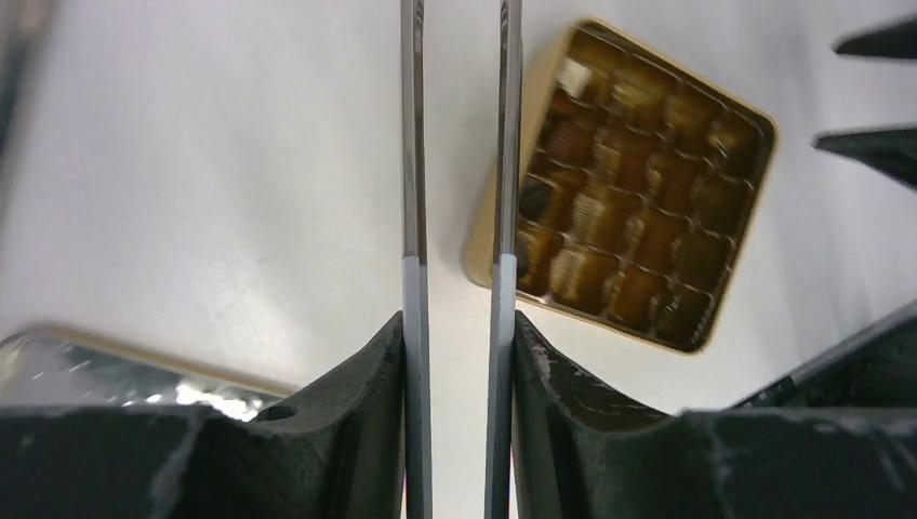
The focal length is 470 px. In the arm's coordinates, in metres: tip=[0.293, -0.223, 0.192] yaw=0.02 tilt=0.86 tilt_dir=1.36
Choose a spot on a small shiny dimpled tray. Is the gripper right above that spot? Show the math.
Small shiny dimpled tray: at (651, 156)
Spot straight below the gripper: (395, 275)
Gap right in the picture ≈ 0.176 m
Gap up in the picture ≈ 0.082 m
Picture right, in the arm's axes = (cos(yaw), sin(yaw)) = (cos(0.02), sin(0.02)) = (1.000, 0.020)
Picture up, in the arm's axes = (-sin(yaw), cos(yaw)) = (-0.020, 1.000)
Move = gap right × picture right + gap up × picture up = 0.176 × (1.000, 0.020) + 0.082 × (-0.020, 1.000) = (0.174, 0.086) m
Target = tip + move = (0.293, -0.223) + (0.174, 0.086) = (0.467, -0.137) m
Distance to move = √(0.174² + 0.086²) = 0.194 m
Lined up (within 0.02 m)? 0.194 ≥ 0.02, so no
